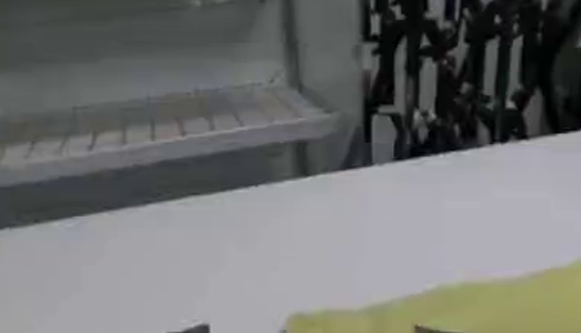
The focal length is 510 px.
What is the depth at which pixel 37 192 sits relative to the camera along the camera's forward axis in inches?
47.88

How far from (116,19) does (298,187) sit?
85.8 cm

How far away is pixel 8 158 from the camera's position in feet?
3.028

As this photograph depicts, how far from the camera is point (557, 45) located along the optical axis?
142.6 cm

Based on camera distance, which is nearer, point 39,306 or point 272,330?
point 272,330

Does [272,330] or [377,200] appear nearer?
[272,330]

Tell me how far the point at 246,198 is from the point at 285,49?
0.841m

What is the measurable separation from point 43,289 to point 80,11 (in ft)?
3.113

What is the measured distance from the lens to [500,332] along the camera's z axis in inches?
11.74

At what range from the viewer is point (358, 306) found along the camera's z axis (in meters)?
0.333

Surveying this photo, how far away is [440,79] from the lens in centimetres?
108.7

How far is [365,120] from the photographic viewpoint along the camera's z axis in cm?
93.3

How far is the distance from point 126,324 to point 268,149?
1.022m

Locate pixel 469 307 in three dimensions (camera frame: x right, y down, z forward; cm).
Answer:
(11.6, 9.2, 32.3)

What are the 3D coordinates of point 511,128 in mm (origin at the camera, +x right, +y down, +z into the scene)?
(559, -95, 1308)

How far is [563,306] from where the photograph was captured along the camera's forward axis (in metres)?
0.318

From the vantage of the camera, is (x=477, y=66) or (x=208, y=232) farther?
(x=477, y=66)

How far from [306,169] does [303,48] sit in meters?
0.325

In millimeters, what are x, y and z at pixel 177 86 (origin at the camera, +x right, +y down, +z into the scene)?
(-279, -194, 1270)

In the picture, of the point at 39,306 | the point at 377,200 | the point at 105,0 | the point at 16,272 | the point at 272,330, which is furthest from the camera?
the point at 105,0

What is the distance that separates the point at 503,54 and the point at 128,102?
917mm

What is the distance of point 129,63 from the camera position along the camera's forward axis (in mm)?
1223

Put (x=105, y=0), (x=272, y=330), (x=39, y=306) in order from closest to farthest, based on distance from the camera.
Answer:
(x=272, y=330) → (x=39, y=306) → (x=105, y=0)
